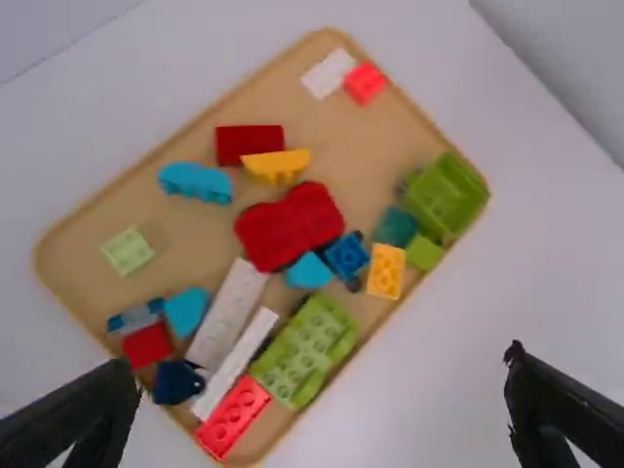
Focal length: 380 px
**Question:** To approach the yellow brick at (385, 272) from the side away from the dark red brick at (251, 145), do I come in from the left or right, in the camera view?
A: left B: right
**Answer:** B

**Question:** To line the yellow brick at (385, 272) up horizontally with the dark red brick at (251, 145) in the image, which way should it not slide, left or right?
A: left B: right
**Answer:** B

**Question:** Zoomed in at the bottom of this image and scrolling up, which of the dark red brick at (251, 145) or the yellow brick at (385, 272) comes into view first?
A: the yellow brick B: the dark red brick
**Answer:** A

